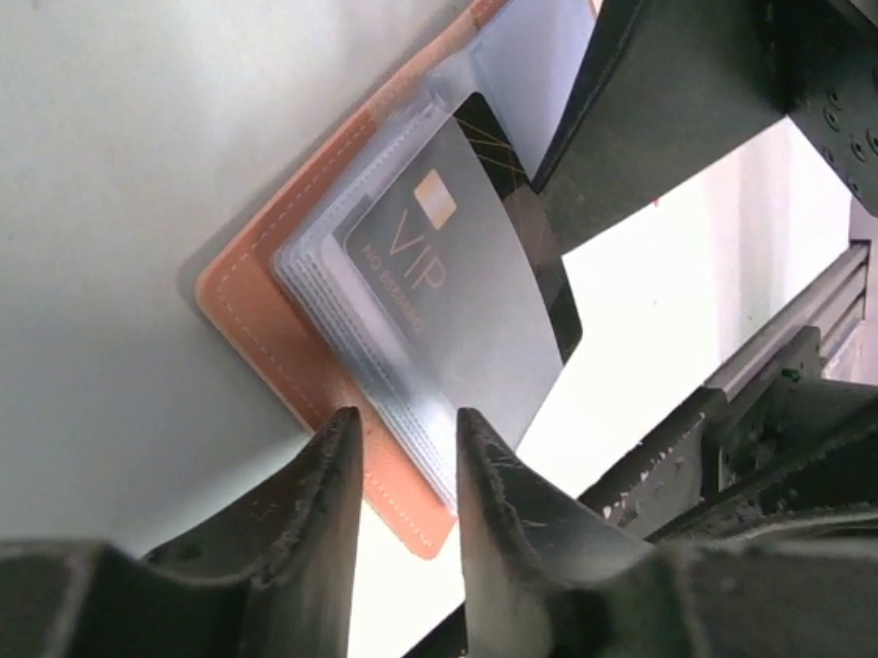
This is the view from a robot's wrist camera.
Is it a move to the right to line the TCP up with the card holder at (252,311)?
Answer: No.
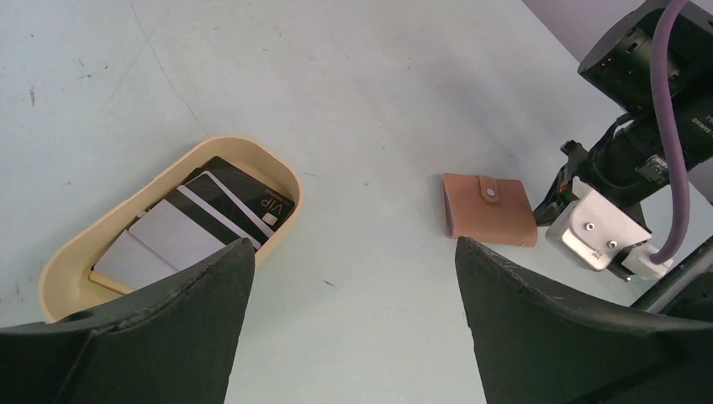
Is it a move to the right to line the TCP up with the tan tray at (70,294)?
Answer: No.
